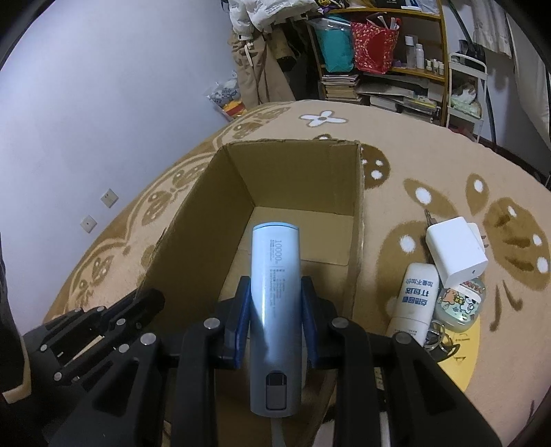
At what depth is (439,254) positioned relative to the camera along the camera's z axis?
0.506 feet

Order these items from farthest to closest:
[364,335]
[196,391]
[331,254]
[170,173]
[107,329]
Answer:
[170,173] > [331,254] > [107,329] > [364,335] > [196,391]

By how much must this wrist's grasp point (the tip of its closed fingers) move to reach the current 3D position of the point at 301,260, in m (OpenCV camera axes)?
(0.028, -0.002, 0.100)

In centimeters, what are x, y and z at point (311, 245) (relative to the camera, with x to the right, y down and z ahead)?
(4.1, 1.9, 23.5)

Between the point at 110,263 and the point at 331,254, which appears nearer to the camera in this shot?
the point at 331,254

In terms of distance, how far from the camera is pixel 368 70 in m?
0.682

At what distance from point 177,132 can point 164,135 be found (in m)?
0.084

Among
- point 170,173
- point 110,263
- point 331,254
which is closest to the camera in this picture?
point 331,254

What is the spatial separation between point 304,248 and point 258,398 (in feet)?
0.574

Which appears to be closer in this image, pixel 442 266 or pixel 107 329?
pixel 107 329

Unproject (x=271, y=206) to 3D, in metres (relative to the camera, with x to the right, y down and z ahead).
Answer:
(-0.004, -0.029, 0.279)

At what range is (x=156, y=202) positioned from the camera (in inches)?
15.74

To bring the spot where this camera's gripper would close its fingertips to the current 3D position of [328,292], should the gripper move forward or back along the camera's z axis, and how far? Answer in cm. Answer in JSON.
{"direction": "forward", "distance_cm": 7.1}

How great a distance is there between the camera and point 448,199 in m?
0.217

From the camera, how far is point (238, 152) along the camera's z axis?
0.212 metres

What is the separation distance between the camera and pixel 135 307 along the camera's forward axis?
4.62 inches

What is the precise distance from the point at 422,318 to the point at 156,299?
22.2 cm

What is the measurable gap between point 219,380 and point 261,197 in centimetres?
22.1

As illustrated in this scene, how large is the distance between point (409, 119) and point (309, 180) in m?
0.350

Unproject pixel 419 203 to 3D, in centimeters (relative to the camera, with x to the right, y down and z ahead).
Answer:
(18.9, -3.2, 22.9)

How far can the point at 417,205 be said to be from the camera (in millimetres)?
228

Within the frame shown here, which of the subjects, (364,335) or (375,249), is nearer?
(364,335)

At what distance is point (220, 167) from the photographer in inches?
8.10

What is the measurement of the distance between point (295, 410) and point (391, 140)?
0.397 meters

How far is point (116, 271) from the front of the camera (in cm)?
30.1

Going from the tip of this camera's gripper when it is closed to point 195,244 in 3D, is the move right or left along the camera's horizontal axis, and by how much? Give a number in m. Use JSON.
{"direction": "left", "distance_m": 0.074}

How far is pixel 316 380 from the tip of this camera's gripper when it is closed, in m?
0.108
